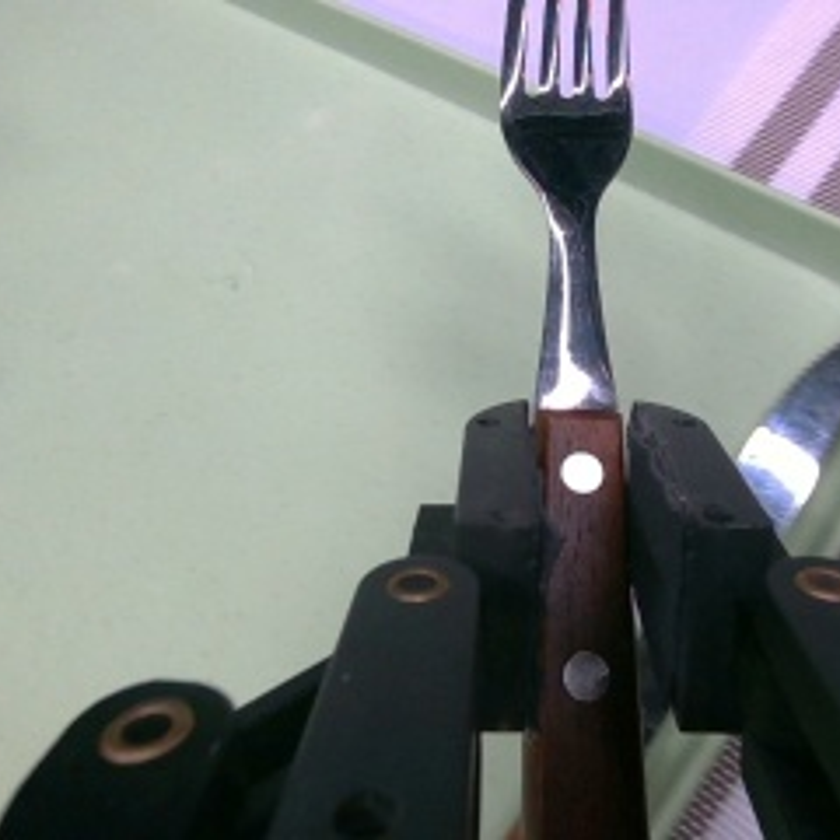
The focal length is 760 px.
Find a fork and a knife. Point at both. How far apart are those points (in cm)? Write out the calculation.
Fork: pixel (568, 194), depth ≈ 11.1 cm
Knife: pixel (799, 439), depth ≈ 16.3 cm
Offset in the image plane ≈ 6.5 cm
Depth offset = 16.3 - 11.1 = 5.2 cm
Distance = sqrt(offset in the image plane^2 + depth offset^2) = sqrt(6.5^2 + 5.2^2) = 8.3 cm
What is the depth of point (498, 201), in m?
0.208
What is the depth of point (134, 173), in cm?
23.8
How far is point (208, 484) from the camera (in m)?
0.189
